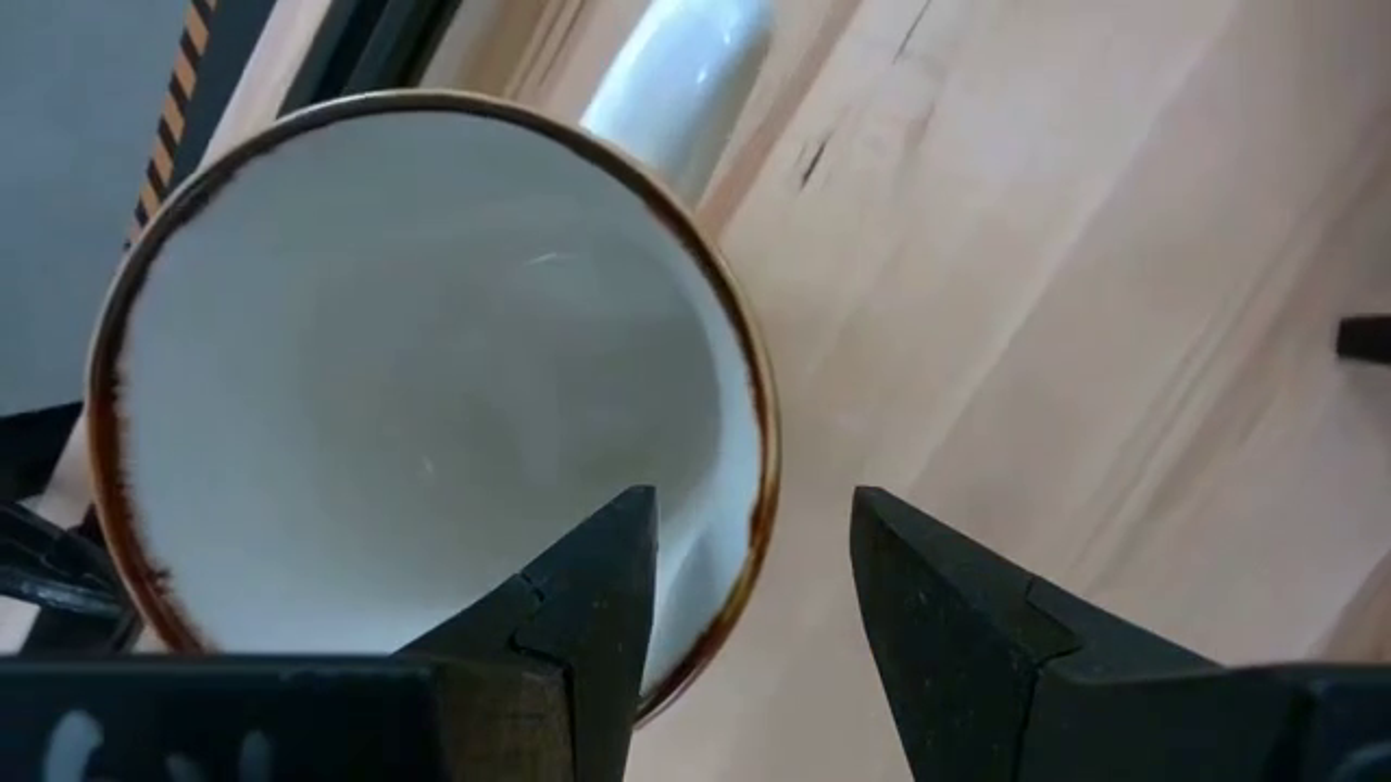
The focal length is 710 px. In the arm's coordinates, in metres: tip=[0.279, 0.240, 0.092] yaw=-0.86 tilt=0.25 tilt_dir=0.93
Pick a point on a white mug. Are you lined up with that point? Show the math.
White mug: at (427, 346)
Where the gripper would land: (765, 519)
Offset right in the picture ≈ -0.057 m
Offset up in the picture ≈ 0.026 m
Picture right, in the arm's axes = (cos(yaw), sin(yaw)) = (cos(-0.86), sin(-0.86)) = (0.652, -0.758)
Picture up, in the arm's axes = (-sin(yaw), cos(yaw)) = (0.758, 0.652)
Move = offset right × picture right + offset up × picture up = -0.057 × (0.652, -0.758) + 0.026 × (0.758, 0.652) = (-0.017, 0.060) m
Target = tip + move = (0.279, 0.240) + (-0.017, 0.060) = (0.262, 0.300) m
Distance to move = √((-0.017)² + 0.060²) = 0.062 m
Lined up (within 0.02 m)? 0.062 ≥ 0.02, so no
